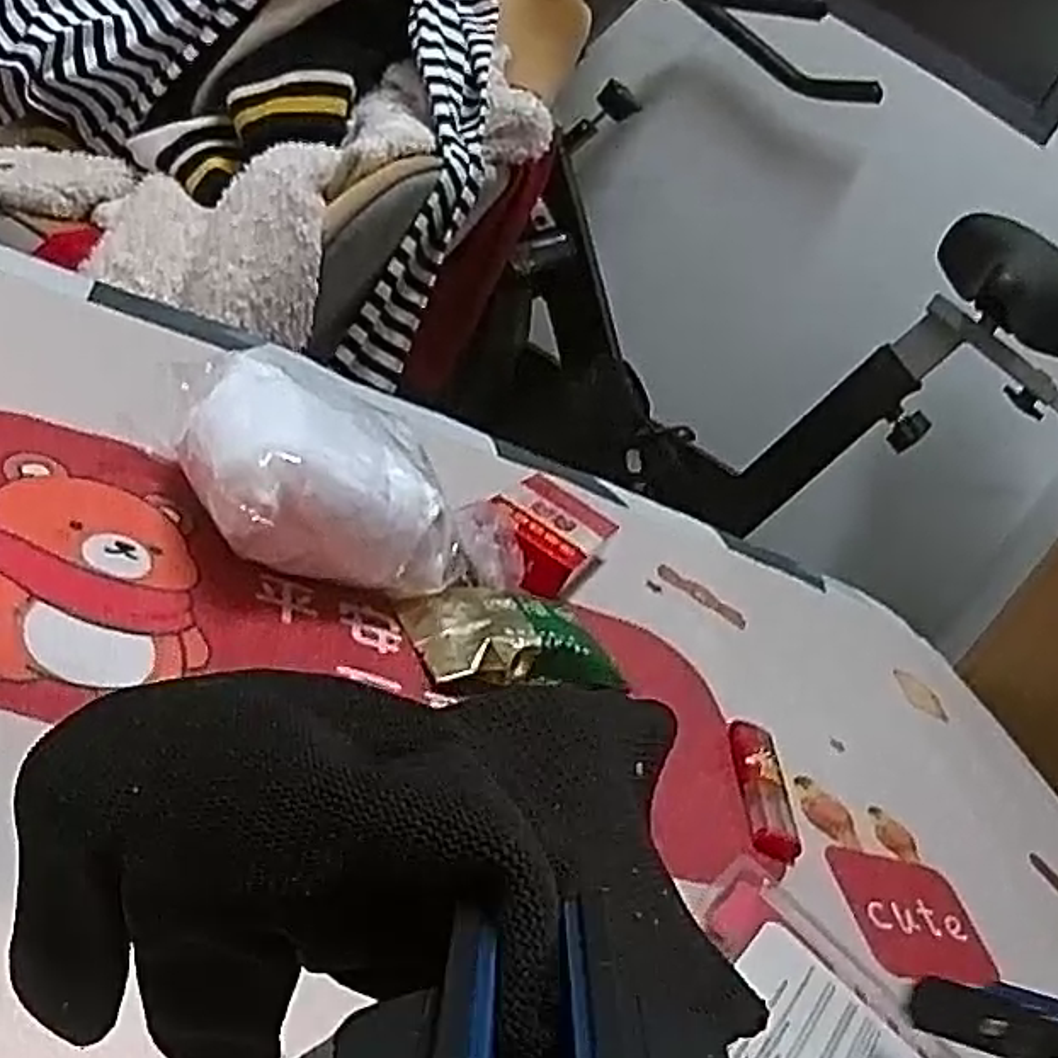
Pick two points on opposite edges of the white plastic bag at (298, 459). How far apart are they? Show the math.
Actual size ≈ 11.8 cm
Edge pixels: (228, 359), (393, 596)
Apparent size = √((393 − 228)² + (596 − 359)²) = 289 px
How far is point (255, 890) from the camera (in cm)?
11.4
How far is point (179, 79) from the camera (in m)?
0.75
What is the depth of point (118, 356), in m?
0.50
